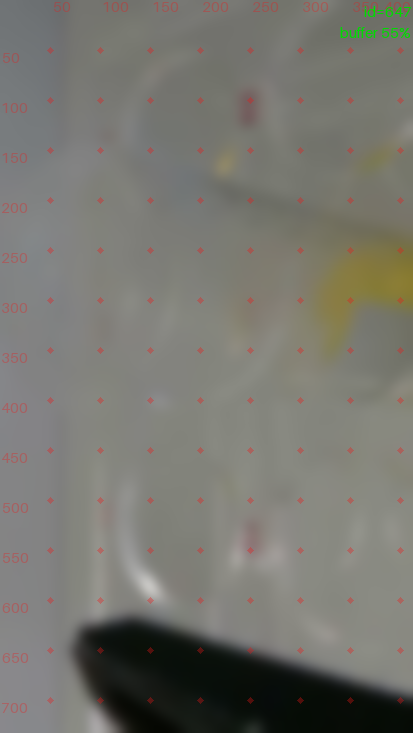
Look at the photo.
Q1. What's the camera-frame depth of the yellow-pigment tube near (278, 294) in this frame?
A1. ~106mm

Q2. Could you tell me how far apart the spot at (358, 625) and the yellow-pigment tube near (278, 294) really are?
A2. ~120mm

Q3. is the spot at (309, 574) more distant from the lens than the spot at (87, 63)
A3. No

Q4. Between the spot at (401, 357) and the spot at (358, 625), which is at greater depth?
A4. The spot at (358, 625)

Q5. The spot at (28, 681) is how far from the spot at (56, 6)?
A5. ~230mm

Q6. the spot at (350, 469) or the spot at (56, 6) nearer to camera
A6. The spot at (350, 469)

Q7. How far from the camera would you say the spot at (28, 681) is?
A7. ~280mm

